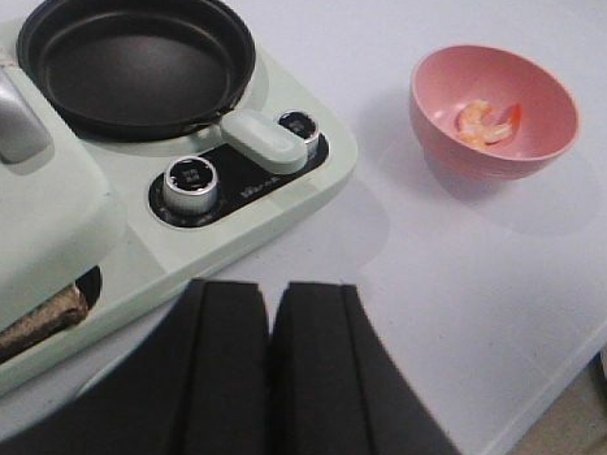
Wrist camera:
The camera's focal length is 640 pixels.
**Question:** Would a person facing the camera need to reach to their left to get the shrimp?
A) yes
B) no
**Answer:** A)

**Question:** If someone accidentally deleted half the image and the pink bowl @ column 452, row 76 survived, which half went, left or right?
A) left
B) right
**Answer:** A)

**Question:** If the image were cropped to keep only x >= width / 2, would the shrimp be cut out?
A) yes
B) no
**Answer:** B)

